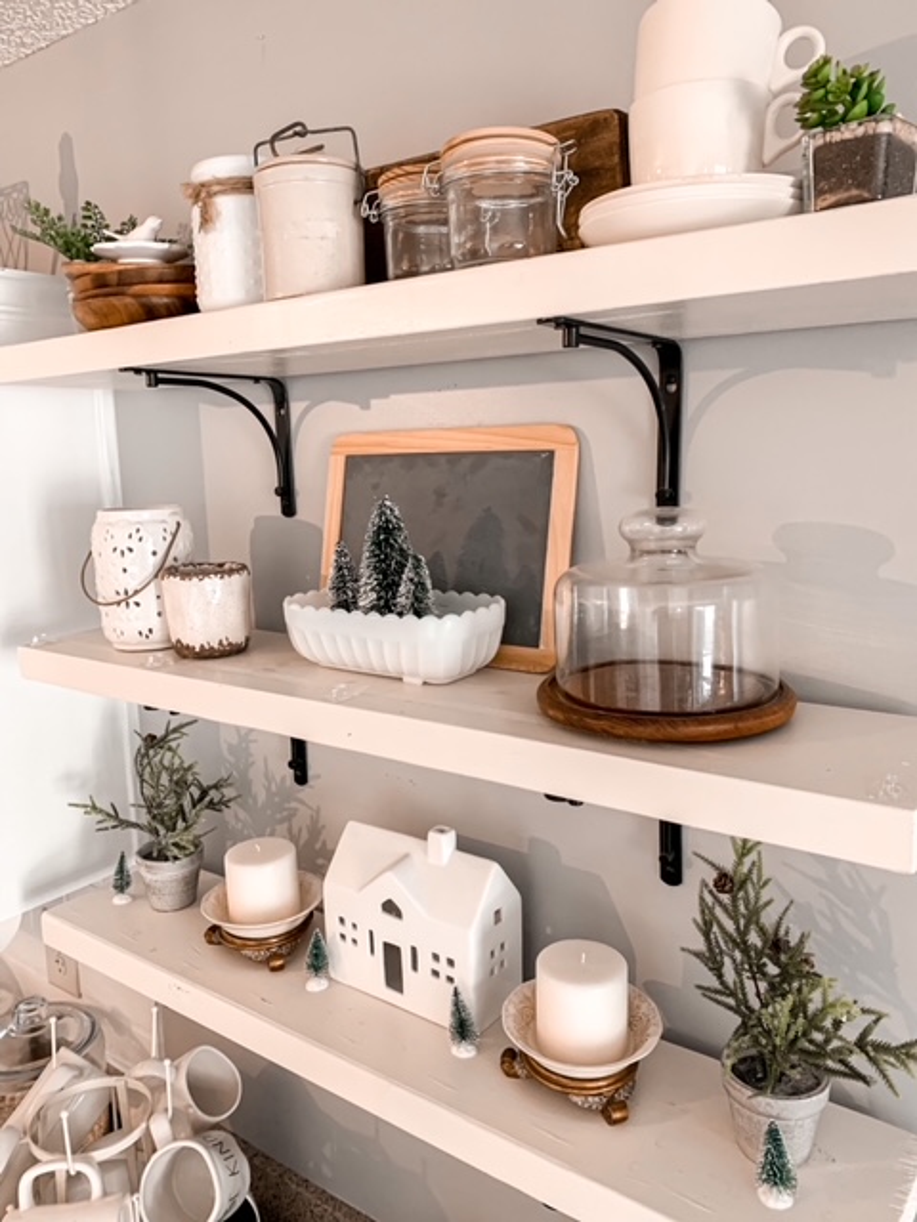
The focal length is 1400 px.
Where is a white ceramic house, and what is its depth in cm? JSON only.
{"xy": [423, 923], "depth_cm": 131.1}
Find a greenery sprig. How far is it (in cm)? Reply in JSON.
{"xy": [167, 797], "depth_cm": 160.3}
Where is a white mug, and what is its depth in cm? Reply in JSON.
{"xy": [705, 130], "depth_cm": 99.5}
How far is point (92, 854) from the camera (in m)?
1.753
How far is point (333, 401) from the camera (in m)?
1.473
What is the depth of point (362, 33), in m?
1.388
